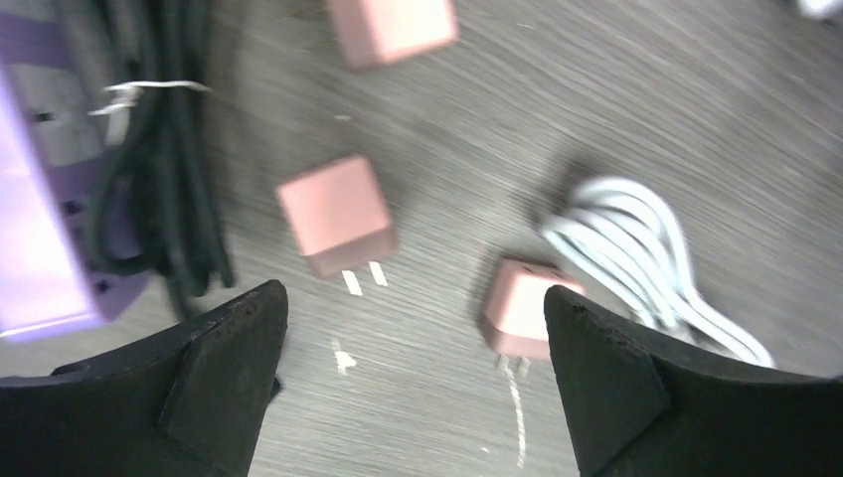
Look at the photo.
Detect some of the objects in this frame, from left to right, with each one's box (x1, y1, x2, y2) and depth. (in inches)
- purple plastic bin: [0, 0, 147, 341], 5.5 in
- black bundled cable: [84, 0, 235, 320], 6.2 in
- pink power adapter: [276, 155, 399, 295], 7.2 in
- pink power adapter: [327, 0, 458, 70], 6.5 in
- pink power adapter: [481, 259, 585, 376], 8.5 in
- white coiled cable: [540, 177, 775, 368], 7.7 in

